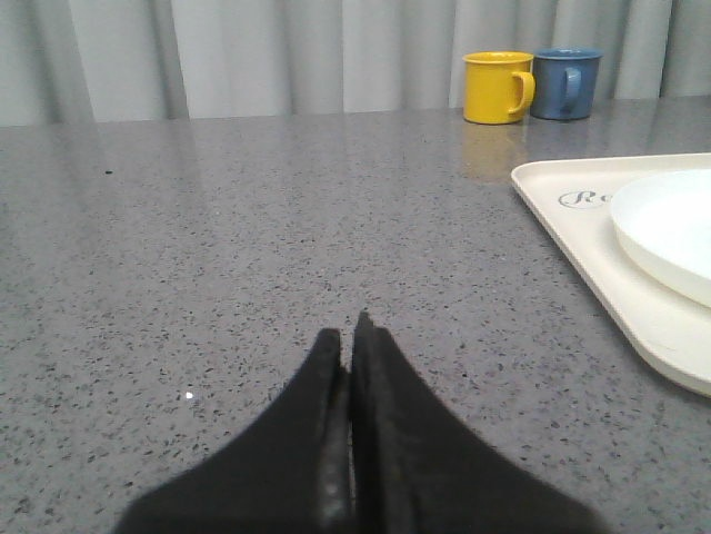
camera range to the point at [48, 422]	0.214 m
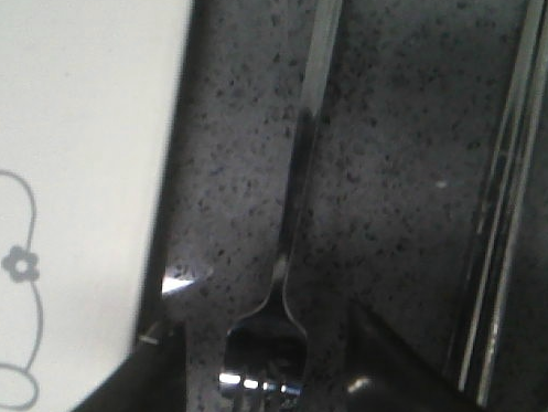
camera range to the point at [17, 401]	0.168 m
